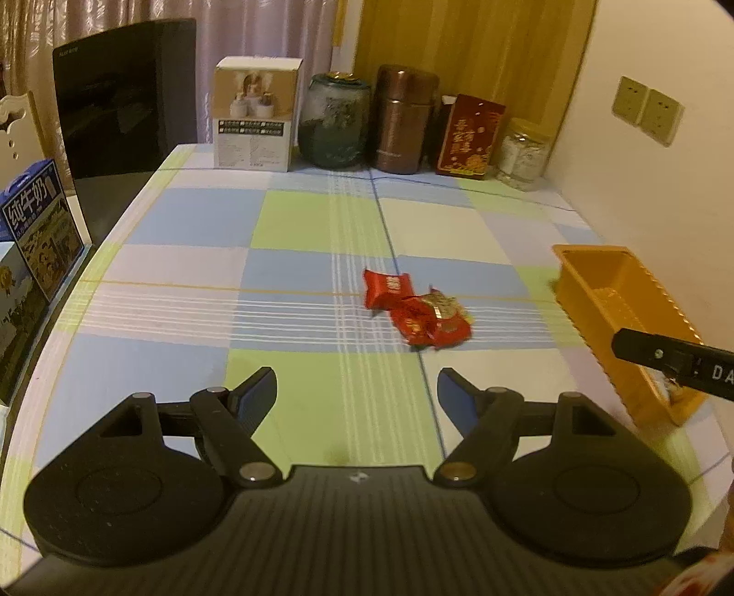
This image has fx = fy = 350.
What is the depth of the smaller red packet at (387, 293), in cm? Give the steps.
Physical size ≈ 3.5 cm
Opposite edges: (387, 309), (388, 274)
Apparent size = √((388 - 387)² + (309 - 274)²) = 35 px
Depth = focal length × physical size / apparent size = 350 × 3.5 / 35 = 35.0 cm
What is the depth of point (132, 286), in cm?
32.3
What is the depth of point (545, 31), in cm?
48.4
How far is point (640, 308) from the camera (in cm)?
39.6
